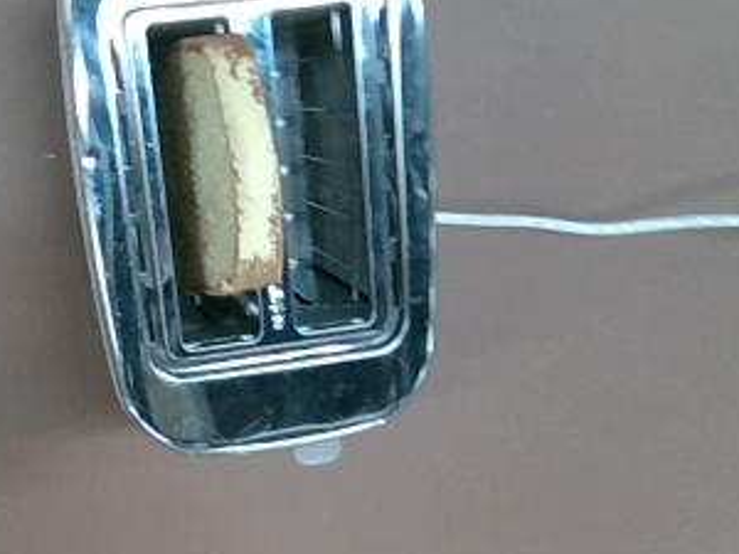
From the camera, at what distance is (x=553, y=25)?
634 millimetres

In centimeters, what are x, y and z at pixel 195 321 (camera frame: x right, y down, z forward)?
(-7.8, 2.0, 42.3)

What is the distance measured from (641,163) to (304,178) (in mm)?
271

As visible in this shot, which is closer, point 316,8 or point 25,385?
point 316,8

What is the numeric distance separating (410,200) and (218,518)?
0.975 ft

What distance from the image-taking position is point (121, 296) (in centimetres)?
40.4

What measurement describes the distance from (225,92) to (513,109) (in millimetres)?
303

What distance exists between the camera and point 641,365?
69.6 cm

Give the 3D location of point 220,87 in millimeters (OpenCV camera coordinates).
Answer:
(-58, -72, 371)

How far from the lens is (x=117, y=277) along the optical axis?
0.402 meters

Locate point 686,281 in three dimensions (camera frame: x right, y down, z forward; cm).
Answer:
(21.2, 0.6, 69.4)

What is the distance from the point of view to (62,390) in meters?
0.581

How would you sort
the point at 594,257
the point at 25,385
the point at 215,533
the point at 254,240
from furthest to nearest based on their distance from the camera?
1. the point at 594,257
2. the point at 215,533
3. the point at 25,385
4. the point at 254,240

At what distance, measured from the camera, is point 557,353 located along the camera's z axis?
67.6cm

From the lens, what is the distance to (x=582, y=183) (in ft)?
2.160

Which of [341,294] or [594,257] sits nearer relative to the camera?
[341,294]

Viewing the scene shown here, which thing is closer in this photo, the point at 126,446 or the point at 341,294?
the point at 341,294

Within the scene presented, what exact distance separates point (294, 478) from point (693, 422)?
0.292 metres

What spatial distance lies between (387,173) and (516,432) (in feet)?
0.999

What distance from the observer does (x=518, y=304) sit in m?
0.660

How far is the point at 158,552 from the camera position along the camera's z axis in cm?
61.8

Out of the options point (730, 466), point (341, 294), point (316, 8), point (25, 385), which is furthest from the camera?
point (730, 466)

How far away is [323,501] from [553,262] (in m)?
0.221
